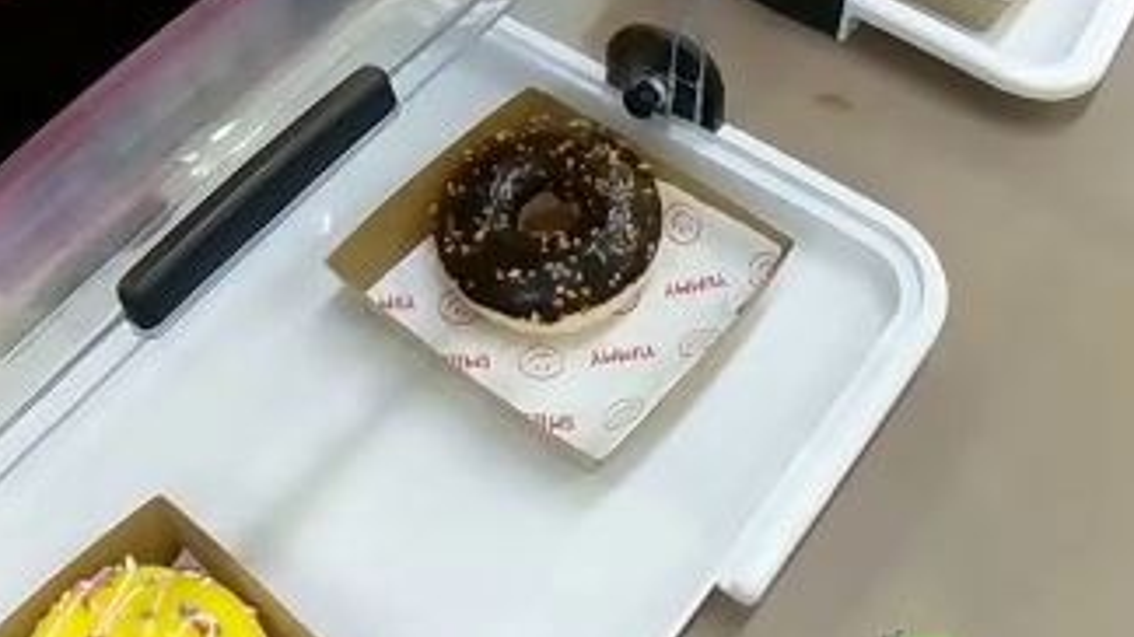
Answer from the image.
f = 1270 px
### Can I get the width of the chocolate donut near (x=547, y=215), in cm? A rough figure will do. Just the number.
9

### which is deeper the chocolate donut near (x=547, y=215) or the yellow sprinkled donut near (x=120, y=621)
chocolate donut

